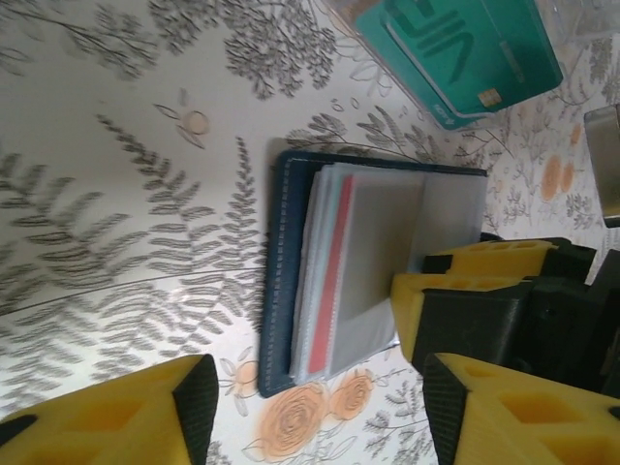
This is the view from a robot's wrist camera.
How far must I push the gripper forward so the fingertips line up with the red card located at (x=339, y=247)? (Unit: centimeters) 6.8 cm.
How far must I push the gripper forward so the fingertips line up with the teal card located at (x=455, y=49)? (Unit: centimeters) 10.6 cm.
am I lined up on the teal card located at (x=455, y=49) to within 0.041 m No.
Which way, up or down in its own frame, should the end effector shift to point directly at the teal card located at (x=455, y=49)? Up.
